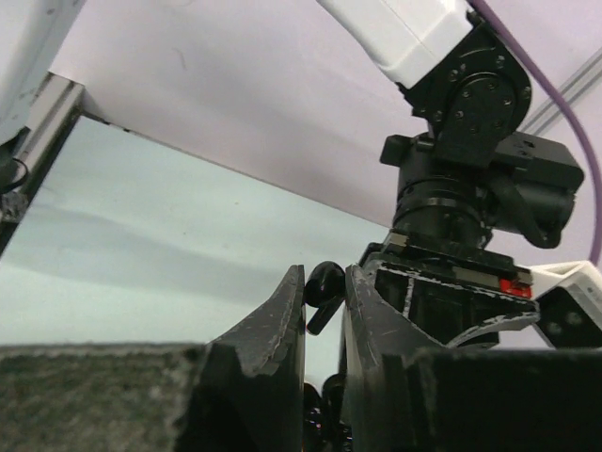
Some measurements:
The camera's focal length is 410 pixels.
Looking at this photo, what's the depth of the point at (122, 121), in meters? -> 0.71 m, roughly.
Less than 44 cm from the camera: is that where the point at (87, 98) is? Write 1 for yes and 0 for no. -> 0
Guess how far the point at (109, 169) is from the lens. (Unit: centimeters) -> That's 58 cm.
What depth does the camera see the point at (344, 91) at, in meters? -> Around 0.68 m.
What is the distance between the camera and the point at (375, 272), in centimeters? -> Roughly 22 cm.
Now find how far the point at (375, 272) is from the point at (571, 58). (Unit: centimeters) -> Approximately 67 cm.
